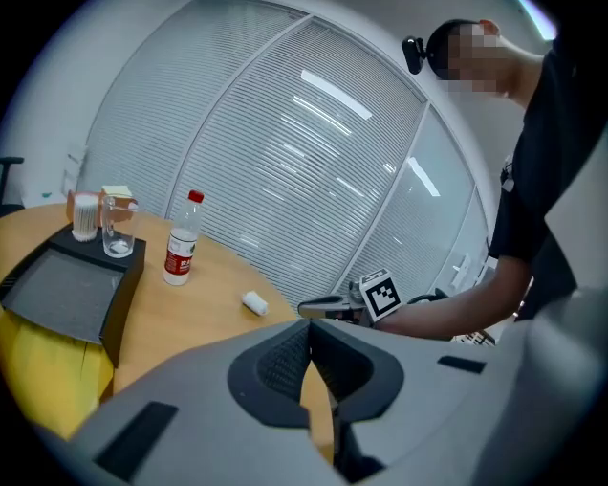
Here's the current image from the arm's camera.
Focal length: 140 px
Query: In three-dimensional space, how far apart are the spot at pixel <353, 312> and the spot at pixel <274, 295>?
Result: About 0.324 m.
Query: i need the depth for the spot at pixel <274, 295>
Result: About 0.492 m.
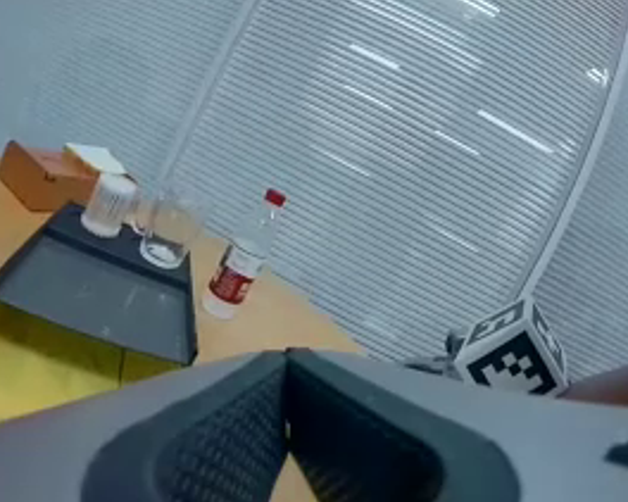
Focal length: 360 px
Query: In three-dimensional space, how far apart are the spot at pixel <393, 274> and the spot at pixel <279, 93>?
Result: About 0.604 m.
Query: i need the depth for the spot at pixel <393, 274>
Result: About 1.026 m.
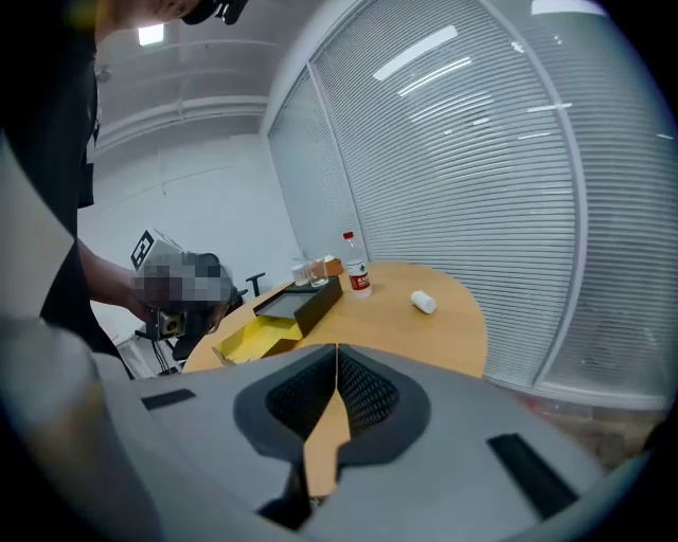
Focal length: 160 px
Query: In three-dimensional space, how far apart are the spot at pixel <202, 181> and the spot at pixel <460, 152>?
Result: About 2.393 m.
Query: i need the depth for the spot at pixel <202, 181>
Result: About 1.430 m.
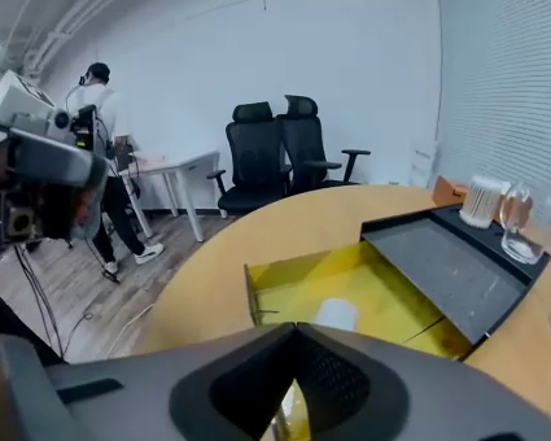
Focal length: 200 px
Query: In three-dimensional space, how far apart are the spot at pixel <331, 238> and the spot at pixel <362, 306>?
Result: About 0.175 m.
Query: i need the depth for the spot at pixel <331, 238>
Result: About 0.379 m.
